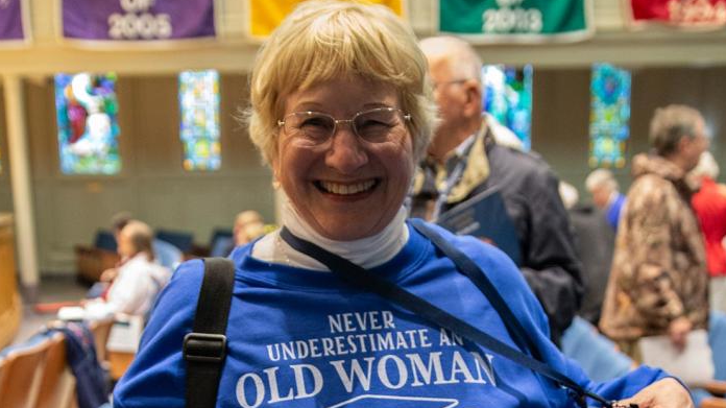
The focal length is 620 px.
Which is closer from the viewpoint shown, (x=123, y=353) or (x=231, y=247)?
(x=123, y=353)

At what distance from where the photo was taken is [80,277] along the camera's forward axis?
35.2 ft

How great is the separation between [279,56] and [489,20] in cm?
616

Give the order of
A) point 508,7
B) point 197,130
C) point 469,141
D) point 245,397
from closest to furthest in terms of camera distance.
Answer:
point 245,397 → point 469,141 → point 508,7 → point 197,130

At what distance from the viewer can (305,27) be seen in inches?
40.2

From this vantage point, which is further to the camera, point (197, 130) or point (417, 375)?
point (197, 130)

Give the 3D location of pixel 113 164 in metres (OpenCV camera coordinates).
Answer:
(-4.72, -0.75, 11.77)

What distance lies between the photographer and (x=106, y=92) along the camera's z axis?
459 inches

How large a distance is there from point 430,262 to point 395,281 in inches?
3.5

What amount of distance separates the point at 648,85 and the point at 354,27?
1220 cm

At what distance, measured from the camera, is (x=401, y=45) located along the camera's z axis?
1043mm

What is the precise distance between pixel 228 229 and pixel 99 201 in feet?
8.23

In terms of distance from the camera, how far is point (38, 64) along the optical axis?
735 cm

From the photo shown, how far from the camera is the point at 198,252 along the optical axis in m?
10.6

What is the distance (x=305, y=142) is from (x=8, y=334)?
269 inches

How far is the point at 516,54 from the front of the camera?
7.09 metres

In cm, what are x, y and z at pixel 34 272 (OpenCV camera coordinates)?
(-448, 94, 849)

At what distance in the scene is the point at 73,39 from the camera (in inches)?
266

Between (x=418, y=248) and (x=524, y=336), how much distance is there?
0.26 meters

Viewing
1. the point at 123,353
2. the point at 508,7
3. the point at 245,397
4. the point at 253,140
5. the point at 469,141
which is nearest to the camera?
the point at 245,397

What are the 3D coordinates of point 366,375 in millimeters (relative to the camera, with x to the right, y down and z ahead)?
(6, 282, 1021)

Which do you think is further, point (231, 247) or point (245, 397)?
point (231, 247)

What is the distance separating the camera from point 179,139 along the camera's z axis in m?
11.7
